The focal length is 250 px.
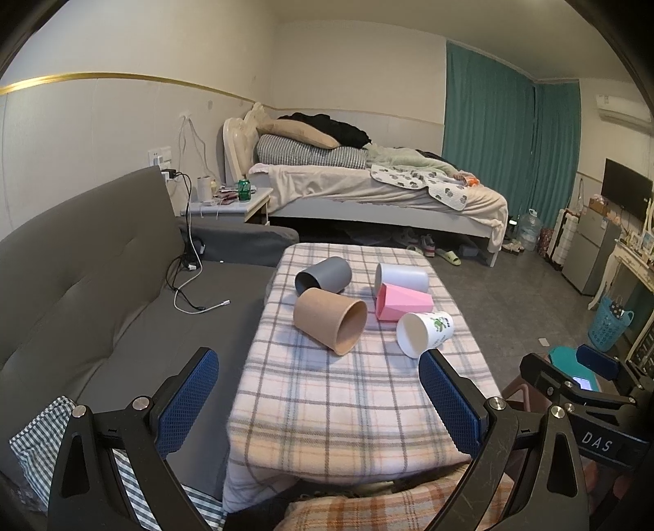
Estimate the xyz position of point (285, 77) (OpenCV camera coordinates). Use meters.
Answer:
(-0.399, -2.526, 2.368)

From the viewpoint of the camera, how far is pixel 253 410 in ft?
0.942

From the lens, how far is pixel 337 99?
2.498m

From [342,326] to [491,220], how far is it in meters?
1.770

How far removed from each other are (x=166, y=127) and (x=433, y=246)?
193.9cm

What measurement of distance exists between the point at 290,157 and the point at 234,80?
2.737 ft

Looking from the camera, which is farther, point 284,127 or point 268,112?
point 268,112

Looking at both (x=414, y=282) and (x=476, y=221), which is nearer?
(x=414, y=282)

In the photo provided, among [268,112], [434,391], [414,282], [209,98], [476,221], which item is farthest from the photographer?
[268,112]

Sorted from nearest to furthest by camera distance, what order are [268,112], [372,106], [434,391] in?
1. [434,391]
2. [268,112]
3. [372,106]

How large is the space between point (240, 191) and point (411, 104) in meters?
2.621

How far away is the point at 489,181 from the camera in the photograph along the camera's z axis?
9.041ft

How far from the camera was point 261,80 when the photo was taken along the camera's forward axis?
1933mm

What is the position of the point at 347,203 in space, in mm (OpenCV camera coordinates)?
(205, -517, 1635)

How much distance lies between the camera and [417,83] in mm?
2229

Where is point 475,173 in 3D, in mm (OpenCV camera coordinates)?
(2178, -1475, 2740)

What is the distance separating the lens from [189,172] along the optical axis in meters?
1.183

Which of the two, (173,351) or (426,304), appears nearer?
(426,304)

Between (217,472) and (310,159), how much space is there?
1824 mm

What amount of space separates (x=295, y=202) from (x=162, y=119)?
103.0 centimetres

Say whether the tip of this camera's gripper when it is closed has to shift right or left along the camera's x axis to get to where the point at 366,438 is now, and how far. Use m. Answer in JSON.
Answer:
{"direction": "right", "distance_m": 0.060}

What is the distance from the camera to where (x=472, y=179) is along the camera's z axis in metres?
1.626

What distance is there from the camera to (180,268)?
0.947m

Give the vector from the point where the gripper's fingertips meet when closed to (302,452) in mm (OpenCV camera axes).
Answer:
(-17, 165, 111)

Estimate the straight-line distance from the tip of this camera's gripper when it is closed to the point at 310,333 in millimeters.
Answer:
254

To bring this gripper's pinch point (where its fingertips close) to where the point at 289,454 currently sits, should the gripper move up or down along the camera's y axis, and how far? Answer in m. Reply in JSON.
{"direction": "down", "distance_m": 0.166}

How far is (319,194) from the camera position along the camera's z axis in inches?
64.28
